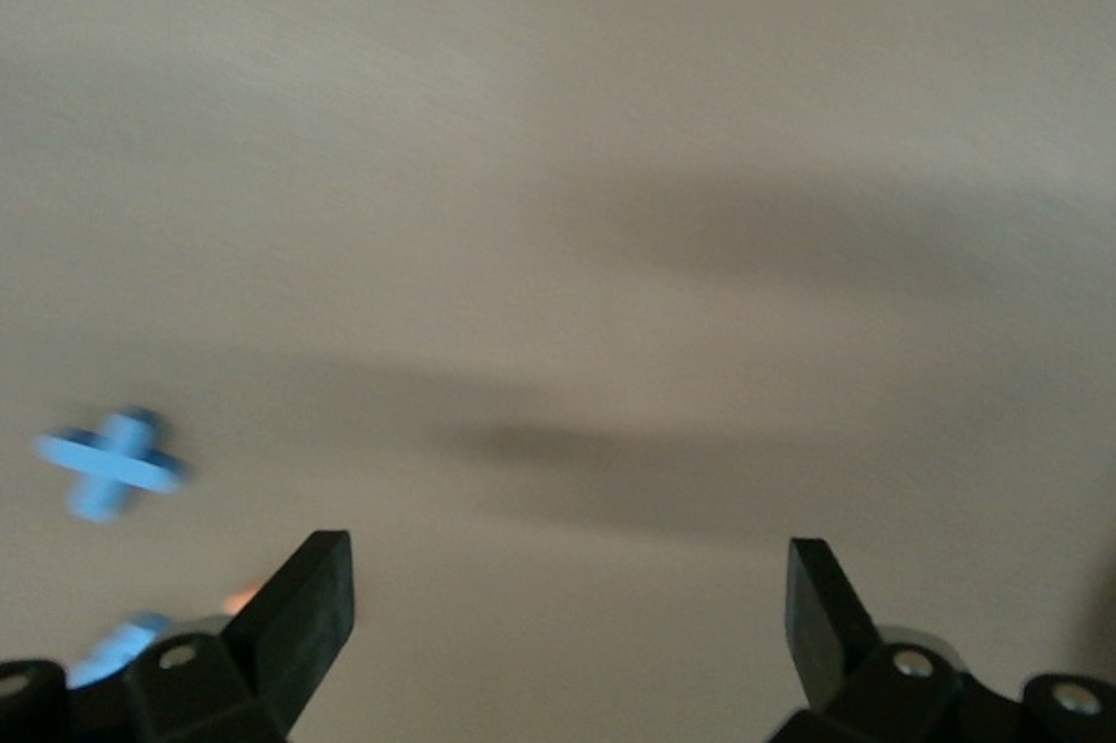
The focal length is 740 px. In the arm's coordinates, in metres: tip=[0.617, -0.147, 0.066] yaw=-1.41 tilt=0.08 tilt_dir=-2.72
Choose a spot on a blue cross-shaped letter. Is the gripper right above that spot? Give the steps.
Blue cross-shaped letter: at (109, 463)
Where the gripper would land: (580, 451)
Offset right in the picture ≈ -0.146 m
Offset up in the picture ≈ 0.002 m
Picture right, in the arm's axes = (cos(yaw), sin(yaw)) = (cos(-1.41), sin(-1.41)) = (0.160, -0.987)
Picture up, in the arm's axes = (-sin(yaw), cos(yaw)) = (0.987, 0.160)
Move = offset right × picture right + offset up × picture up = -0.146 × (0.160, -0.987) + 0.002 × (0.987, 0.160) = (-0.021, 0.144) m
New position = tip + move = (0.617, -0.147) + (-0.021, 0.144) = (0.596, -0.003) m
Distance to move = √((-0.021)² + 0.144²) = 0.146 m
Lined up (within 0.02 m)? 0.146 ≥ 0.02, so no
